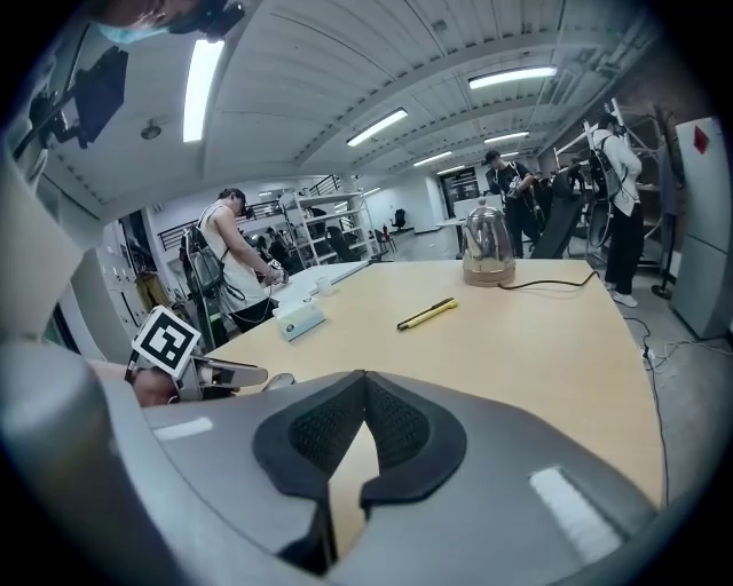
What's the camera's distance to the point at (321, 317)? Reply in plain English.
It's 509 mm away.
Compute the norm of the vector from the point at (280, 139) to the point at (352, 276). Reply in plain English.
I get 3019 mm.
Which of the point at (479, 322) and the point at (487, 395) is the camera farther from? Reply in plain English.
The point at (479, 322) is deeper.
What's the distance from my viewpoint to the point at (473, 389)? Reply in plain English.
That's 196 mm.
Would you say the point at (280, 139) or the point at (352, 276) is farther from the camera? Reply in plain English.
Farther: the point at (280, 139)
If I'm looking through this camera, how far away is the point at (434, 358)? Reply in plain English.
Approximately 272 mm.
